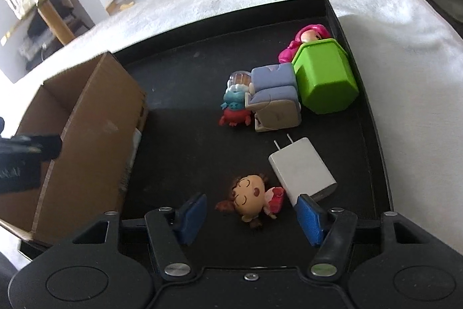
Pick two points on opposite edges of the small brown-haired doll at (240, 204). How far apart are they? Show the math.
Actual span ≈ 3.4 cm
Edge pixels: (218, 210), (267, 197)
Apparent span = √((267 − 218)² + (210 − 197)²) = 51 px
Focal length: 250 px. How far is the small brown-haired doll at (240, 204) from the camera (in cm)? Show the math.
Depth = focal length × actual span ÷ apparent span = 250 × 3.4 ÷ 51 = 16.7 cm
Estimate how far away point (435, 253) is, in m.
0.052
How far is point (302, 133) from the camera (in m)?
0.203
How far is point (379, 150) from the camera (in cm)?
15.0
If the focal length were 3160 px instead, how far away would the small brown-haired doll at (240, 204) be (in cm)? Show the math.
Depth = focal length × actual span ÷ apparent span = 3160 × 3.4 ÷ 51 = 210.7 cm
